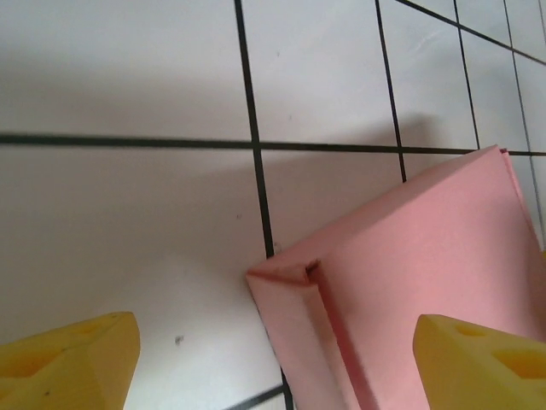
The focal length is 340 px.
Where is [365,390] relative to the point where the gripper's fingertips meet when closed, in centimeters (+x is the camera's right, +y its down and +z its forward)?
(2.8, 2.2, 0.9)

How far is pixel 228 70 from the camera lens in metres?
0.139

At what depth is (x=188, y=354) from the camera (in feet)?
0.384

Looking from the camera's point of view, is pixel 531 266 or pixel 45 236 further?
pixel 531 266

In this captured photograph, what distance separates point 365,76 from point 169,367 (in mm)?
172

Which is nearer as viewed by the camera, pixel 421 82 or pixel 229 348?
pixel 229 348

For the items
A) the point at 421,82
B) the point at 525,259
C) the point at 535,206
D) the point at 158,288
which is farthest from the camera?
the point at 535,206

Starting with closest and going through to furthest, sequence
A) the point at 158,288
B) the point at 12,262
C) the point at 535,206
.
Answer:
the point at 12,262 < the point at 158,288 < the point at 535,206

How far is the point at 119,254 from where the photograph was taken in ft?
0.356

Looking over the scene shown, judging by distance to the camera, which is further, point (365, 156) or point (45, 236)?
point (365, 156)

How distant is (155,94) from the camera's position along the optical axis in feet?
0.397

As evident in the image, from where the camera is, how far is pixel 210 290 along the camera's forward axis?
12.4cm

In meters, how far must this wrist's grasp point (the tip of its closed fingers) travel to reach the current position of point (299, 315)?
0.012

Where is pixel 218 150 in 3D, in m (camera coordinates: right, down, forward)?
(-0.021, -0.022, 0.132)

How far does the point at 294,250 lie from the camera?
13.2 centimetres

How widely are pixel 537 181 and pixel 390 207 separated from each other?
0.892 ft

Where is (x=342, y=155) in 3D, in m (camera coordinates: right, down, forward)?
(0.036, -0.026, 0.171)

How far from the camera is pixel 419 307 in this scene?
12.2 centimetres

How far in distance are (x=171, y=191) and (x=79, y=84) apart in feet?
0.146

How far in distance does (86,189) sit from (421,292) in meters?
0.121

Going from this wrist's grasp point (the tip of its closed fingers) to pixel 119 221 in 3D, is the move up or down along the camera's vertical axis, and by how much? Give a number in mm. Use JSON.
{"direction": "up", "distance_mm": 29}

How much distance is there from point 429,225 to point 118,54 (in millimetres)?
131

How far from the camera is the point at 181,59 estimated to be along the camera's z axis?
12.8 centimetres

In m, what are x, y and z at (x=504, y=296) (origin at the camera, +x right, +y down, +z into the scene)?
(0.110, 0.042, 0.158)

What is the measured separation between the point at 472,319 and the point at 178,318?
0.390 ft

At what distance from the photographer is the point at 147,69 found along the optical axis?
120 mm

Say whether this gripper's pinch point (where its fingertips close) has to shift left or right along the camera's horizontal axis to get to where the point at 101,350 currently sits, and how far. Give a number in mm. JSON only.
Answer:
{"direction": "left", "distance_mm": 40}
